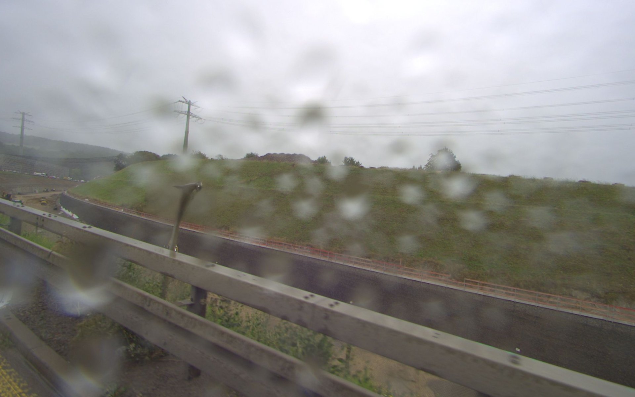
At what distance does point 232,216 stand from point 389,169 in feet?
238

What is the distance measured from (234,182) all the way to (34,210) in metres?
2.97

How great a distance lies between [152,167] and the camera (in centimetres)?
296

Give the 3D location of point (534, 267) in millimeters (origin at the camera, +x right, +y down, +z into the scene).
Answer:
(25430, 6767, 38536)

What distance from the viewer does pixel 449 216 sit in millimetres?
50936

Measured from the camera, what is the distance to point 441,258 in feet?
142

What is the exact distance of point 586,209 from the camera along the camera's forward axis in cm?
4702

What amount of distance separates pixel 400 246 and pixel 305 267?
14573 millimetres

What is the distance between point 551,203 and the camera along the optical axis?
49.9m

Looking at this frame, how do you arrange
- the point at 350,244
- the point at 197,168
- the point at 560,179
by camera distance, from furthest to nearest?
the point at 560,179 → the point at 350,244 → the point at 197,168

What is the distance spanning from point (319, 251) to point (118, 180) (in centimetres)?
4974

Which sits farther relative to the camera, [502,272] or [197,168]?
[502,272]

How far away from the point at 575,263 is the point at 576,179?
23123 mm

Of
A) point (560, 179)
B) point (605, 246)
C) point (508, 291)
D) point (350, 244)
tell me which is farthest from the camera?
point (560, 179)

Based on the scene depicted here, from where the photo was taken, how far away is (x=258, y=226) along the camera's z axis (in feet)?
11.1

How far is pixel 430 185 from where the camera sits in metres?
63.3

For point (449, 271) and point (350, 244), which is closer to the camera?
point (449, 271)

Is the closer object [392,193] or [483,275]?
[483,275]

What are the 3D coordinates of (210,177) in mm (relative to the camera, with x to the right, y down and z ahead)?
(-1114, -301, 3355)

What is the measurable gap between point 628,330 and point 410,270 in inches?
838

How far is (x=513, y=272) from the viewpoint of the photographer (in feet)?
126

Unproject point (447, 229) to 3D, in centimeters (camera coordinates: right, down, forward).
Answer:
(1907, 317, 4831)

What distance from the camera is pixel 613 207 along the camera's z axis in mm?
46028
